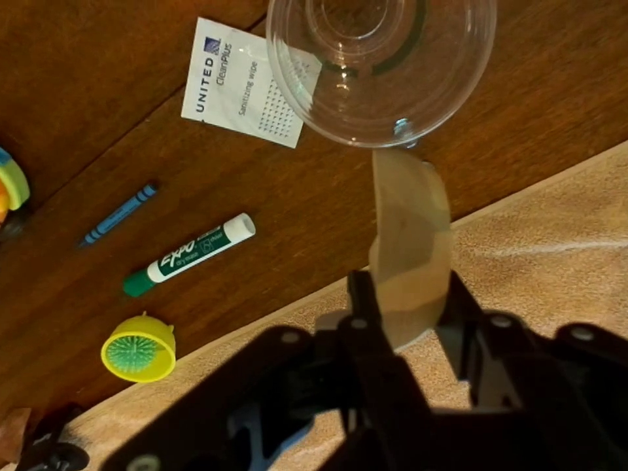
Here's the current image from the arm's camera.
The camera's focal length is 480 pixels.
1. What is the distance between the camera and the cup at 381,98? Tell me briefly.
The cup at 381,98 sits about 320 millimetres away.
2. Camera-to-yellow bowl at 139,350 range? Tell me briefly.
402 millimetres from the camera.
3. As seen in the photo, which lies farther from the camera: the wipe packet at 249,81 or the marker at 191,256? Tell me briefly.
The marker lies farther out.
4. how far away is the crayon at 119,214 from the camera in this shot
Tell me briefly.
It's roughly 359 millimetres from the lens.
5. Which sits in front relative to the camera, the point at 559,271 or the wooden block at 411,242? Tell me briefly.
Pretty sure it's the wooden block at 411,242.
